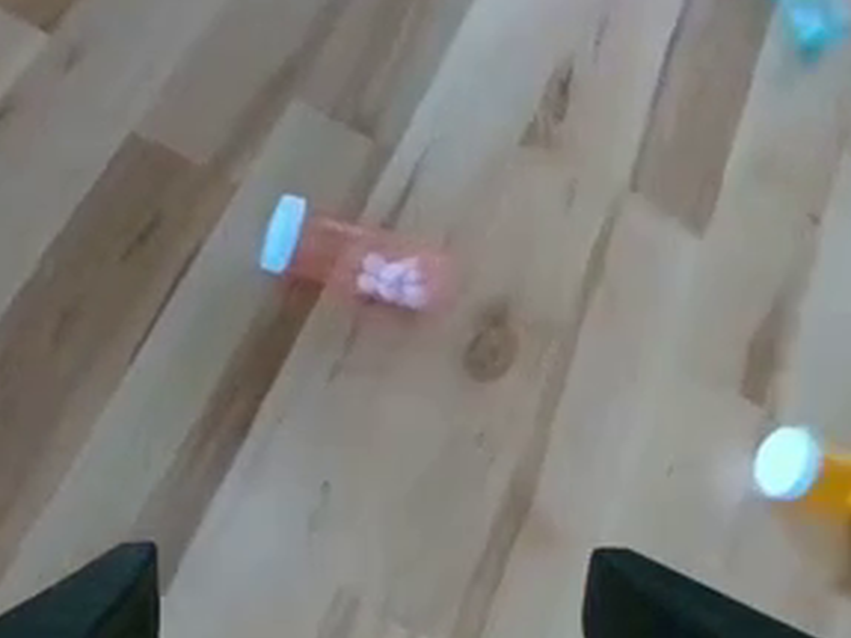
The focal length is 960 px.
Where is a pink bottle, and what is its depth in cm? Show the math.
Location: (333, 253)
Edges: (269, 229), (448, 283)
Size in the image = sqrt((448 - 269)^2 + (283 - 229)^2) = 187 px
Real size: about 7.0 cm
Depth = focal length * real size / size in the image = 960 * 7.0 / 187 = 35.9 cm
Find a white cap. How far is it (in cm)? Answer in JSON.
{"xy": [787, 464], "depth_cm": 35.6}
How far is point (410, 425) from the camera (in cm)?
33.4
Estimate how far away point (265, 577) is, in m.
0.303
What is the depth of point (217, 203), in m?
0.345
